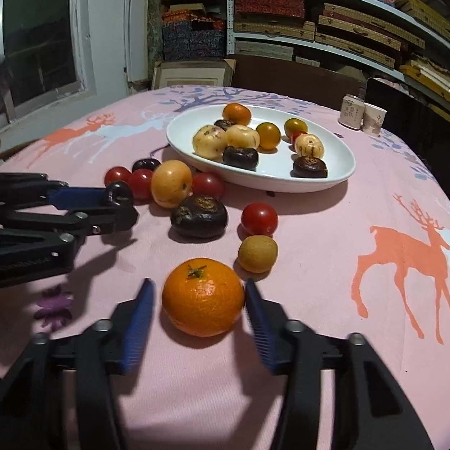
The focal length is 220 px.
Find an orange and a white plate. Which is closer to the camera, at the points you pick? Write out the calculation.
Orange: at (203, 293), depth: about 10.4 cm
White plate: at (187, 127), depth: about 30.7 cm
Compare the depths: 10.4 < 30.7
Closer to the camera: orange
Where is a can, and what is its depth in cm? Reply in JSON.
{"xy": [353, 106], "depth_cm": 40.8}
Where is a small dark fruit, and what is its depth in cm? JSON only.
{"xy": [307, 166], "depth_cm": 21.6}
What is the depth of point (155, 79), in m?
1.442
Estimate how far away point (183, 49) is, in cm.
133.3
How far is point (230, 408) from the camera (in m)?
0.085
